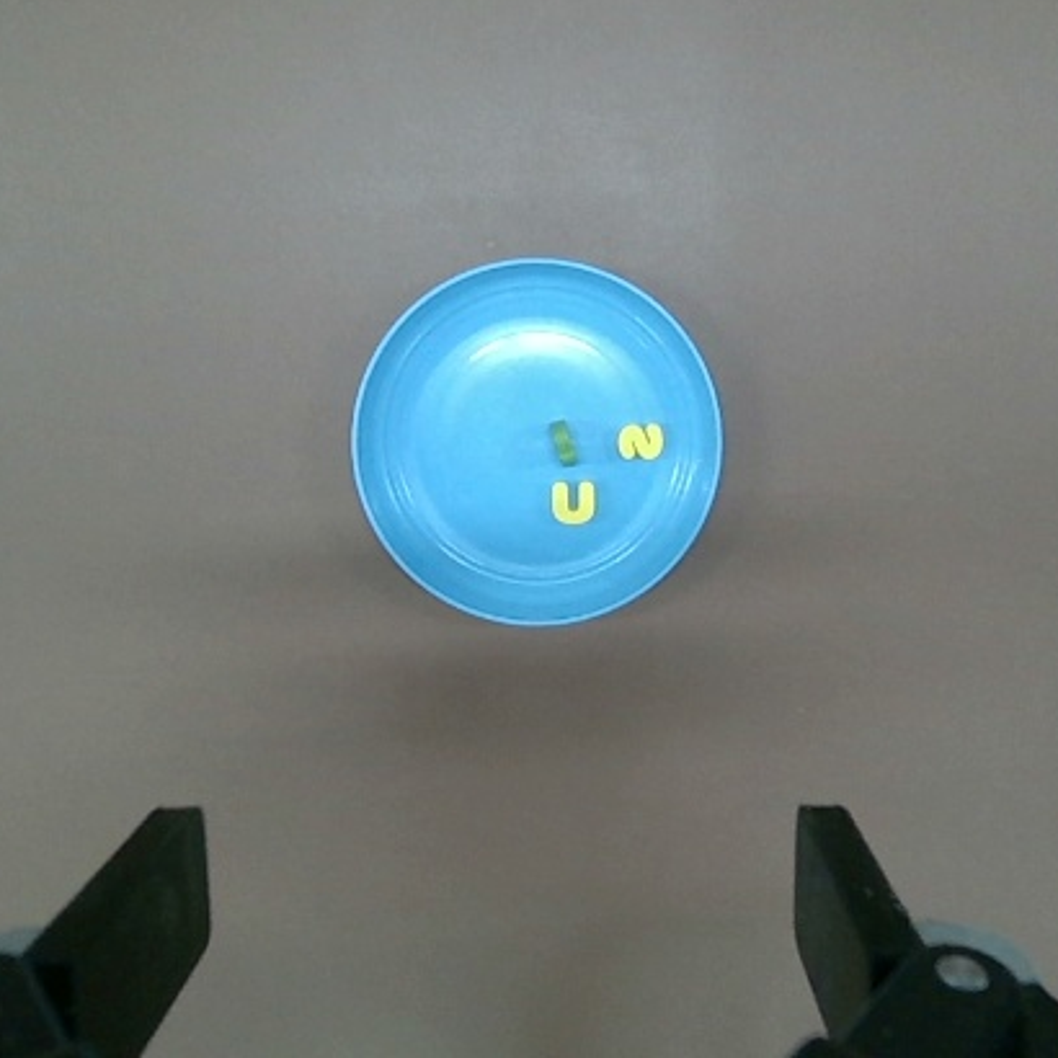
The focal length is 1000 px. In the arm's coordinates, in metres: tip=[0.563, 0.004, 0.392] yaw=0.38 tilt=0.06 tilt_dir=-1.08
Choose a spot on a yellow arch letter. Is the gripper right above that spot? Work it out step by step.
Yellow arch letter: at (568, 514)
Spot straight below the gripper: (545, 461)
Offset right in the image ≈ 0.013 m
Offset up in the image ≈ -0.030 m
Image right, in the arm's axes = (cos(yaw), sin(yaw)) = (cos(0.38), sin(0.38)) = (0.929, 0.371)
Image up, in the arm's axes = (-sin(yaw), cos(yaw)) = (-0.371, 0.929)
Move = offset right × image right + offset up × image up = 0.013 × (0.929, 0.371) + (-0.030) × (-0.371, 0.929) = (0.023, -0.023) m
New position = tip + move = (0.563, 0.004) + (0.023, -0.023) = (0.586, -0.019) m
Distance to move = √(0.023² + (-0.023)²) = 0.033 m
Lined up (within 0.02 m)? 0.033 ≥ 0.02, so no
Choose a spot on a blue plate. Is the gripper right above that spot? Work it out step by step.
Blue plate: at (540, 411)
Spot straight below the gripper: (545, 461)
Offset right in the image ≈ -0.002 m
Offset up in the image ≈ 0.028 m
Image right, in the arm's axes = (cos(yaw), sin(yaw)) = (cos(0.38), sin(0.38)) = (0.929, 0.371)
Image up, in the arm's axes = (-sin(yaw), cos(yaw)) = (-0.371, 0.929)
Move = offset right × image right + offset up × image up = -0.002 × (0.929, 0.371) + 0.028 × (-0.371, 0.929) = (-0.012, 0.025) m
New position = tip + move = (0.563, 0.004) + (-0.012, 0.025) = (0.551, 0.029) m
Distance to move = √((-0.012)² + 0.025²) = 0.028 m
Lined up (within 0.02 m)? 0.028 ≥ 0.02, so no
